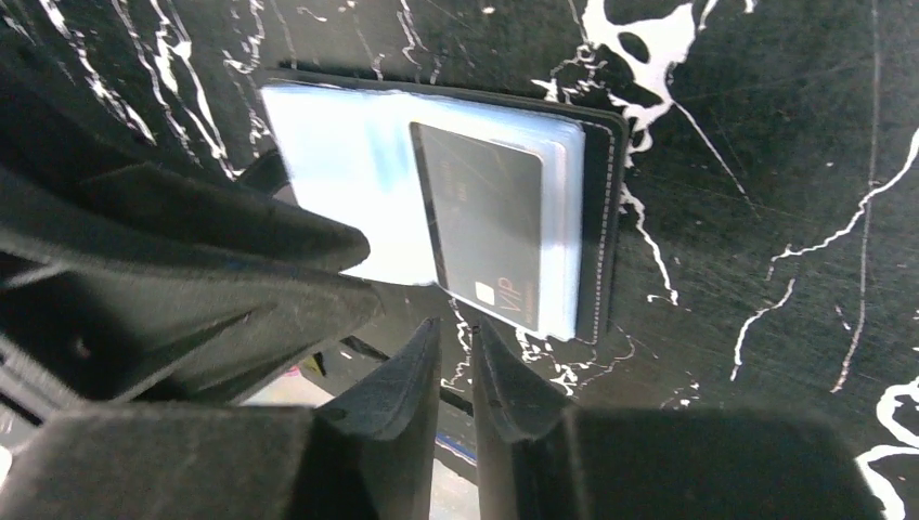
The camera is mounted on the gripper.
> Suppose the gripper slides to the right. Is it moving toward the card holder at column 384, row 141?
No
> What is the camera-frame offset (left/right, up/down, forward/back) of the card holder at column 384, row 141 relative to the thin dark card at column 480, row 176? Report lengths in cm.
left: 3.6, then up: 1.7, then forward: 1.8
